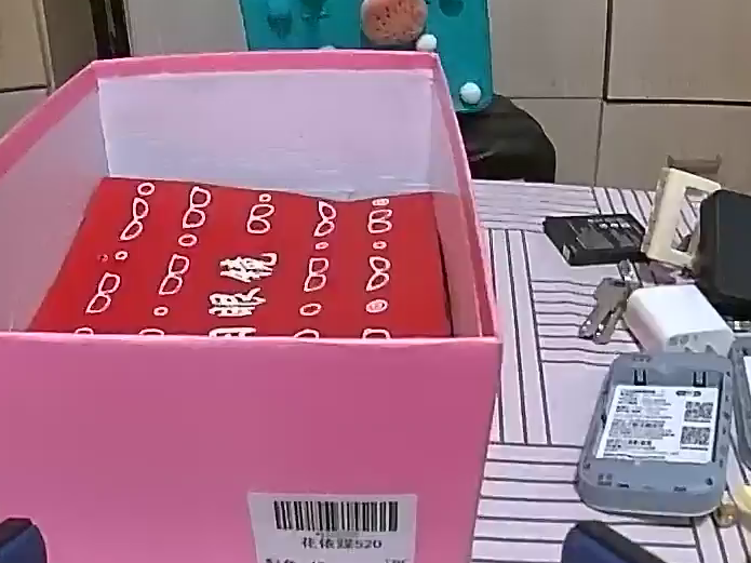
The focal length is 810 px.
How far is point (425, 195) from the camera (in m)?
0.465
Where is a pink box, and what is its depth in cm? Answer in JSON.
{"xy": [150, 454], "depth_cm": 23.1}
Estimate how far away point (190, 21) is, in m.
1.101
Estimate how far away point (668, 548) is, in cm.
27.7
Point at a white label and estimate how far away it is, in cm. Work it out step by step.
Location: (312, 537)
Edge pixels: (253, 534), (415, 537)
Apparent size = sqrt((415 - 253)^2 + (537 - 534)^2) = 162 px
Real size: about 5.1 cm
Depth = focal length * real size / apparent size = 810 * 5.1 / 162 = 25.5 cm
